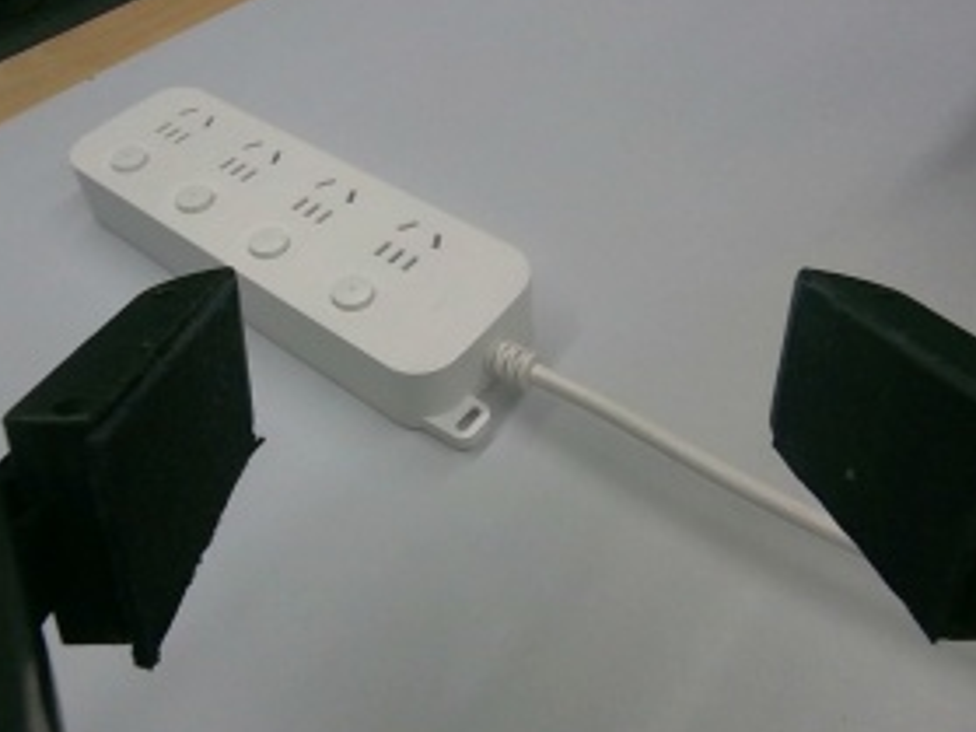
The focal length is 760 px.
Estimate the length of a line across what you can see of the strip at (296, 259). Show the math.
Real size ≈ 7.6 cm
Edge pixels: (261, 330), (346, 161)
Size in pixels = √((346 − 261)² + (330 − 161)²) = 189 px
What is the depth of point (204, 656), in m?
0.214
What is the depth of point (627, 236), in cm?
31.5
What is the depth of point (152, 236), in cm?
29.9
